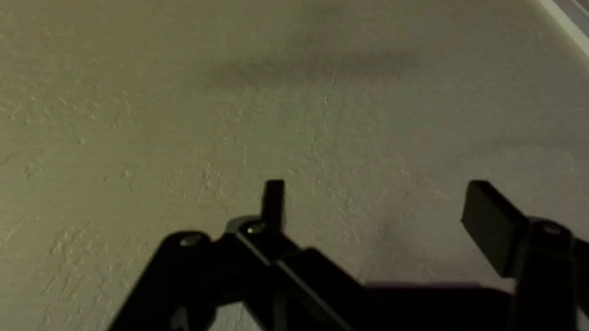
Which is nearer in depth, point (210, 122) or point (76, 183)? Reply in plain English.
The closer one is point (76, 183).
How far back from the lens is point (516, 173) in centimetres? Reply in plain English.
About 33cm from the camera.
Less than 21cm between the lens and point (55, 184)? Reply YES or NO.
NO.
